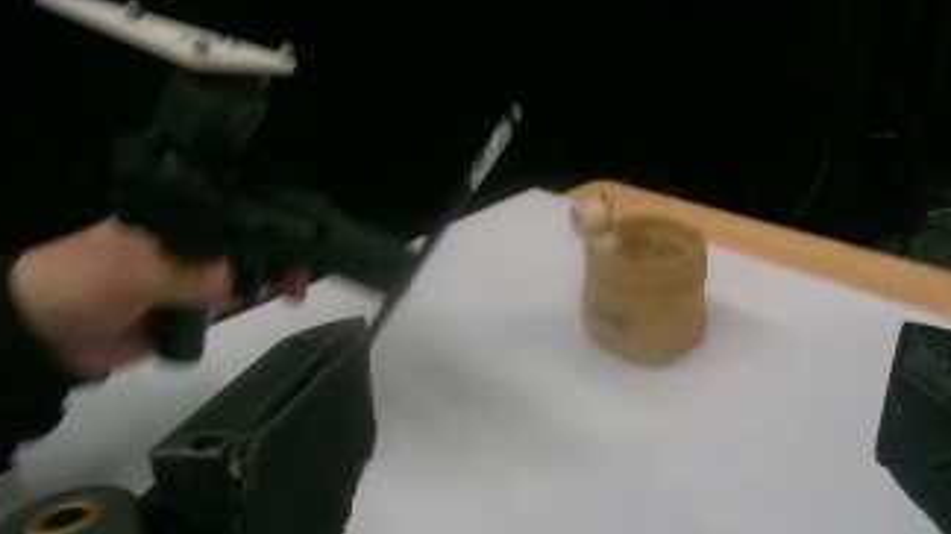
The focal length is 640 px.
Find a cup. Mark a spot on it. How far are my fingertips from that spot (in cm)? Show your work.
Where the fingertips would meet: at (612, 362), depth ~ 11.2 cm
Cup: at (644, 289), depth ~ 38.4 cm
Forward = object depth - fingertip depth = 38.4 - 11.2 = 27.2 cm
Right of the fingertips ~ 4.0 cm
Down from the fingertips ~ -2.8 cm
Straight-line distance = sqrt(forward**2 + right**2 + down**2) = sqrt(27.2**2 + 4.0**2 + (-2.8)**2) = 27.6 cm
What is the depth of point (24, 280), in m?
0.295
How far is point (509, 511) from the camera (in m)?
0.329
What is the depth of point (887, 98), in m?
1.614
